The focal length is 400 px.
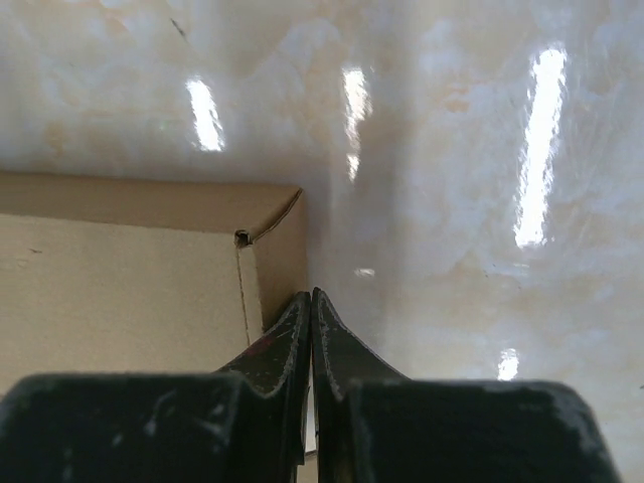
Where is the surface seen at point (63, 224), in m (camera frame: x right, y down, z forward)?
(-0.081, -0.006, 0.123)

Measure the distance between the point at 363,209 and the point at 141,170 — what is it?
3.80 inches

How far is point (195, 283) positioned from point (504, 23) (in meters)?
0.122

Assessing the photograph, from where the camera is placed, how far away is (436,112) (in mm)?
130

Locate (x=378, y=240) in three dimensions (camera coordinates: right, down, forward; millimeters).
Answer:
(22, -1, 155)

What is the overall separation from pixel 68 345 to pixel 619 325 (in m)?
0.204

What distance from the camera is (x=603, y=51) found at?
113mm

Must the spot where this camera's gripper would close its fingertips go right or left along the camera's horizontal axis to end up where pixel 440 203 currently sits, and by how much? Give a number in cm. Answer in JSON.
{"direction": "right", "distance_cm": 4.6}

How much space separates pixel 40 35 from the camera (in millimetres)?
154

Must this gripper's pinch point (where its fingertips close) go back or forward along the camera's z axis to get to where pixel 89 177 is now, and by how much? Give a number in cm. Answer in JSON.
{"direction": "forward", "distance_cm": 2.6}

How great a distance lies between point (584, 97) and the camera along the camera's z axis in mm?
118

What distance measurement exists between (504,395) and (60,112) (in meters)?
0.196

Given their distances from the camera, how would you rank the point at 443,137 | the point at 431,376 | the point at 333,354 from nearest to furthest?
the point at 333,354
the point at 443,137
the point at 431,376

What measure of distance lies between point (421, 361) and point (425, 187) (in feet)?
0.259

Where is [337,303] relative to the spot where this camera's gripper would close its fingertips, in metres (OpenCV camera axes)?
(0.010, 0.005, 0.022)

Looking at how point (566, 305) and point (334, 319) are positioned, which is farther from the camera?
point (566, 305)

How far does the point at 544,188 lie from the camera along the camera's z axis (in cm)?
13.2

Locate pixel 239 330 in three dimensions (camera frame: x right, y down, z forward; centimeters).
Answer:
(-2.7, 2.8, 12.8)

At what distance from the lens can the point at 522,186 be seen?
5.25 inches

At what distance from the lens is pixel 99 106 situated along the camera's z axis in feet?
0.525

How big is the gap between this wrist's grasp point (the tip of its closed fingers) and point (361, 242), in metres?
0.030

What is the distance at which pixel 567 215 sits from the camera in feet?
0.438

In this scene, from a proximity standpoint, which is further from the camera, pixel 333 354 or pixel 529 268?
pixel 529 268

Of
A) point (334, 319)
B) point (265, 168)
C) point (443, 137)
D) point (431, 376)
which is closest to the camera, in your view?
point (334, 319)

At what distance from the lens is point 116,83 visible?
0.154m

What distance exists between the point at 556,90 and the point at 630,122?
0.078 feet

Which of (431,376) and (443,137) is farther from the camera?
(431,376)
